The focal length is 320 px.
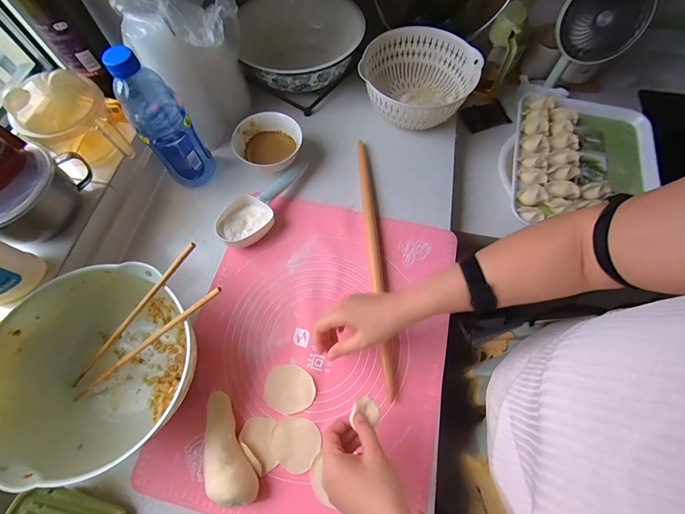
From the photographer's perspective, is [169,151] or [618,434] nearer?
[618,434]

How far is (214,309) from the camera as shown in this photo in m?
0.523

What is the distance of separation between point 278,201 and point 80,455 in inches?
18.34

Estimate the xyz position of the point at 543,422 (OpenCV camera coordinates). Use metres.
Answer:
(0.141, 0.116, 0.222)

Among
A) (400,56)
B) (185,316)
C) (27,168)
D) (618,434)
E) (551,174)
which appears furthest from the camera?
(400,56)

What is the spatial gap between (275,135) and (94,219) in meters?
0.354

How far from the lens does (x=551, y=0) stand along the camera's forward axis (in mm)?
714

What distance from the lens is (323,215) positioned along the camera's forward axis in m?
0.591

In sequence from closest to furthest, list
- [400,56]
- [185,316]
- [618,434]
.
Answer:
[618,434], [185,316], [400,56]

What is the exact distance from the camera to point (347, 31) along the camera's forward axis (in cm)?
72.2

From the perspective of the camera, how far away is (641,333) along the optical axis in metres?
0.187

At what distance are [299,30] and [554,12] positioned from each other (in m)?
0.602

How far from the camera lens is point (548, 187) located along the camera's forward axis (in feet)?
1.994

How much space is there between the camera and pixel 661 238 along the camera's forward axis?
0.773ft

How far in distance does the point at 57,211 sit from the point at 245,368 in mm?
379

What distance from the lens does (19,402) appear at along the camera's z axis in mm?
410

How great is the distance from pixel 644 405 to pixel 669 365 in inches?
0.98

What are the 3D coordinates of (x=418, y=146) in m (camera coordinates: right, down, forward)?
(0.156, -0.228, 0.652)

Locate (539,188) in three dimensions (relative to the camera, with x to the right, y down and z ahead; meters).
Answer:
(0.369, -0.128, 0.592)

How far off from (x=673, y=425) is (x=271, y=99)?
788 millimetres

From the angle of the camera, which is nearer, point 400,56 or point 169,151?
point 169,151

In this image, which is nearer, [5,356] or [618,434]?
[618,434]

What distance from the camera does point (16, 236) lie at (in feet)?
1.470
